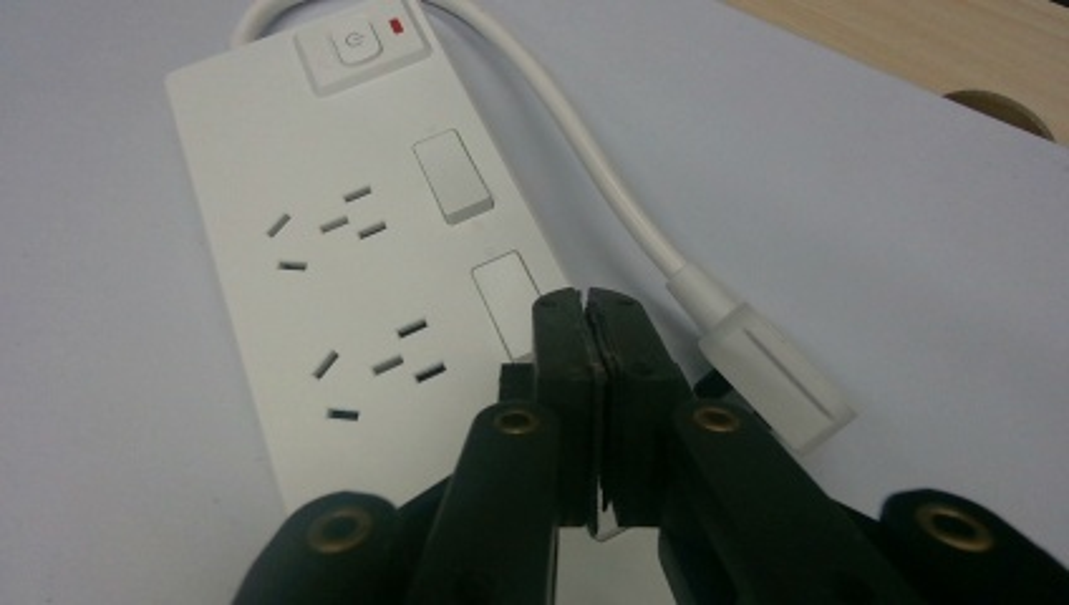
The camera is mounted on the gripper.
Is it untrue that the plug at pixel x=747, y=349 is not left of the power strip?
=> no
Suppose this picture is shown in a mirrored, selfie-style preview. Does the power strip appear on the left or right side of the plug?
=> right
